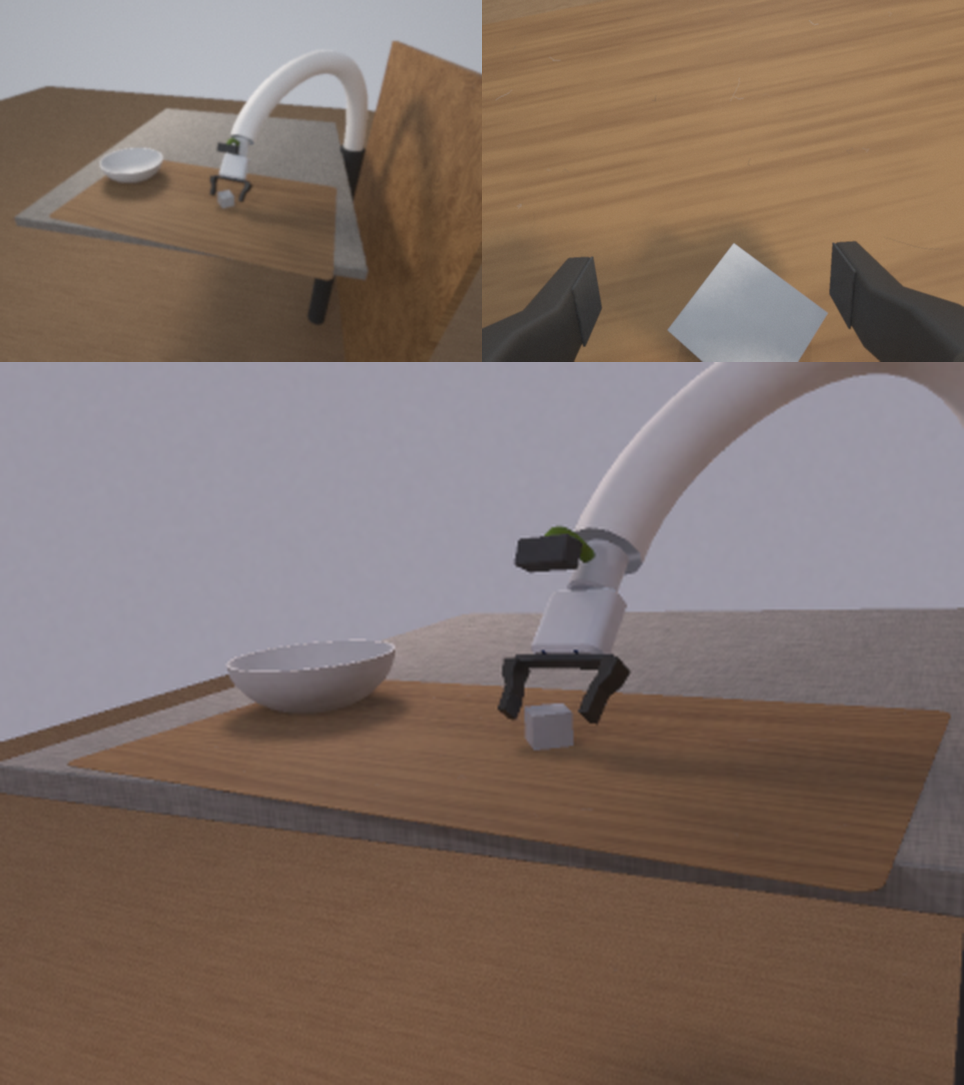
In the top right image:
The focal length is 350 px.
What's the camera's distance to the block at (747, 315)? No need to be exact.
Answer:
11 centimetres
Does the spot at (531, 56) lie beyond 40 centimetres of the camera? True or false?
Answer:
False
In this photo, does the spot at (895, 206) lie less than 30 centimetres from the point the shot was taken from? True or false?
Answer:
True
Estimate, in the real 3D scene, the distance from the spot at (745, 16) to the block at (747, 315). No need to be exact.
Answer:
16 centimetres
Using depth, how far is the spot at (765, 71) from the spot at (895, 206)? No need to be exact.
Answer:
9 centimetres
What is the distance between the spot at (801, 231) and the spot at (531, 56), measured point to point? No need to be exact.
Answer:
18 centimetres
